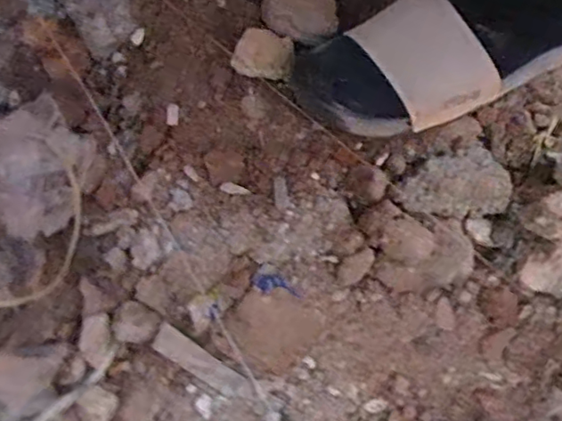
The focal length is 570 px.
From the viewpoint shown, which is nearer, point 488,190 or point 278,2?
point 488,190

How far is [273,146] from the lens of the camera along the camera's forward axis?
46.8 cm

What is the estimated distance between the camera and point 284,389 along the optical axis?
43.3 centimetres

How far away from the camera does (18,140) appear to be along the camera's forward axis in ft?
1.482

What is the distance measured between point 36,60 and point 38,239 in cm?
16.7

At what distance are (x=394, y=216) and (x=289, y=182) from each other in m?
0.088

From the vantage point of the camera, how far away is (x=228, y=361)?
1.415ft

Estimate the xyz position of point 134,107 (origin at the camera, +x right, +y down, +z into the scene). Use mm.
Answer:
(-128, -90, 496)

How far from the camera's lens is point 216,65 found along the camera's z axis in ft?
1.583

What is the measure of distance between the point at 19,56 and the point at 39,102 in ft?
0.261

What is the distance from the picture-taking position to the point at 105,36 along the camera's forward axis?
503 mm

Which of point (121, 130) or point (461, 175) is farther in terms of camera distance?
point (121, 130)

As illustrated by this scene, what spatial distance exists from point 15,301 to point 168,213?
0.416ft

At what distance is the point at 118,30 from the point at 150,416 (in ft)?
1.056

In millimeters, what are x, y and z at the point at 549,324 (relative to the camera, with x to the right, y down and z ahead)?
(205, 87, 432)

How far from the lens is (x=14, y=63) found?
505mm

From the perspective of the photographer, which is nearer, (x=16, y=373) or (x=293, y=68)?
(x=16, y=373)

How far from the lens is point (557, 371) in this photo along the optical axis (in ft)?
1.403

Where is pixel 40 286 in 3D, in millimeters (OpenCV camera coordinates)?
(-182, 57, 443)

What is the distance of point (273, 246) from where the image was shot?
0.451 metres

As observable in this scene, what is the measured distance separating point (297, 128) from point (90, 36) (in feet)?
0.673
